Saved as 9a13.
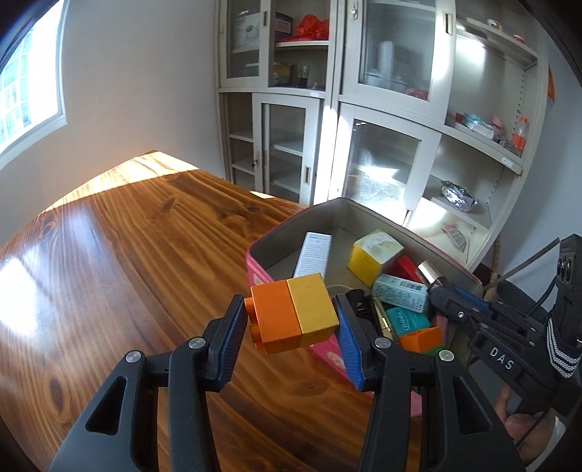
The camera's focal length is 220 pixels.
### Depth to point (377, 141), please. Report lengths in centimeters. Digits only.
81.2

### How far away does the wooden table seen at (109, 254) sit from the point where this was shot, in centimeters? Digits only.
28.2

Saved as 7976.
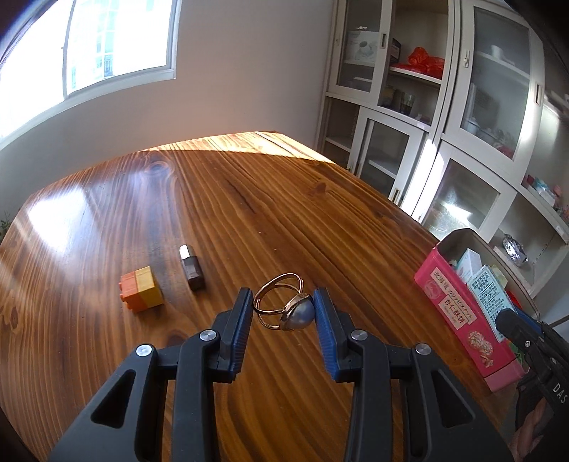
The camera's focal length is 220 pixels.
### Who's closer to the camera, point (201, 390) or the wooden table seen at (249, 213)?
point (201, 390)

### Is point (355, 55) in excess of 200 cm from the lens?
No.

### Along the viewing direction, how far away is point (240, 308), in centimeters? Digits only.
9.9

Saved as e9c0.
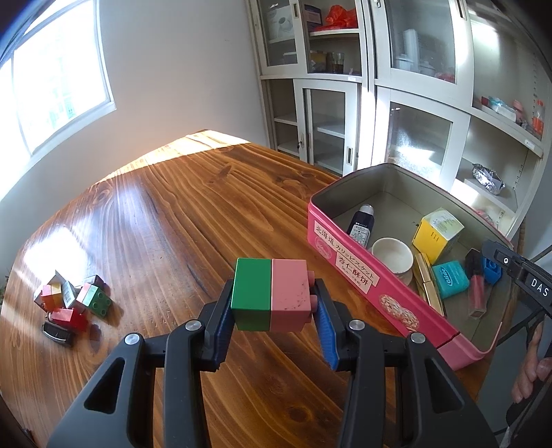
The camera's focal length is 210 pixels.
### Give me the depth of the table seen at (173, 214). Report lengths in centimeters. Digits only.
33.8

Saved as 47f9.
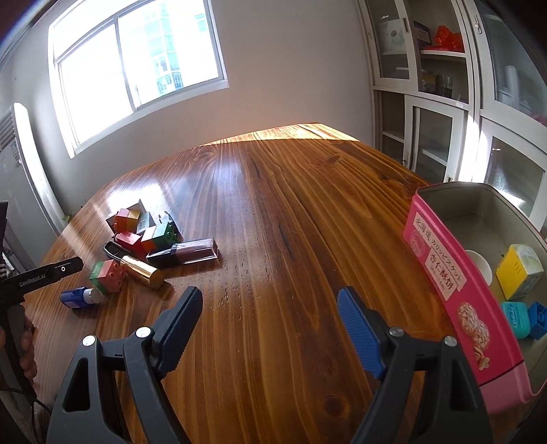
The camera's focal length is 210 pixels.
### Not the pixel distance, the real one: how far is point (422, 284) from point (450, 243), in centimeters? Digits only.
5.4

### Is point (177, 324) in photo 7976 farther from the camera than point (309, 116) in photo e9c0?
No.

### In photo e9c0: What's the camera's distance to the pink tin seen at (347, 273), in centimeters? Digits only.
20.7

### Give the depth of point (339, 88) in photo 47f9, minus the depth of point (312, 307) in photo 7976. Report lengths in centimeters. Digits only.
97.6

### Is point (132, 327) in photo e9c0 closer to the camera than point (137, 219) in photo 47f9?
Yes.

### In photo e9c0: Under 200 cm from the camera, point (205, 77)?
Yes.

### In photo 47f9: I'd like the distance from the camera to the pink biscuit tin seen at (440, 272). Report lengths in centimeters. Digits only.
14.1

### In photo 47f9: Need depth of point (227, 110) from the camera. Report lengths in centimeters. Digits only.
111.6

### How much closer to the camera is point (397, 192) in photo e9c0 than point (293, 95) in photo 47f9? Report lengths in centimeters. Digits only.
81.0

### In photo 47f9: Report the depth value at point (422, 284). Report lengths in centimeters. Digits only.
16.0

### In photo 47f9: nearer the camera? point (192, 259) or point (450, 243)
point (450, 243)

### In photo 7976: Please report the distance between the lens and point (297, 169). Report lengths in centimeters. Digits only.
49.6

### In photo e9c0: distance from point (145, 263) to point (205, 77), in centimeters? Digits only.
127.6

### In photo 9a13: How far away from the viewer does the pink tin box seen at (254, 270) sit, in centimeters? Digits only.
21.6

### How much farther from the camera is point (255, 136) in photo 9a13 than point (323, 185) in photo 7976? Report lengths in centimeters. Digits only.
77.0

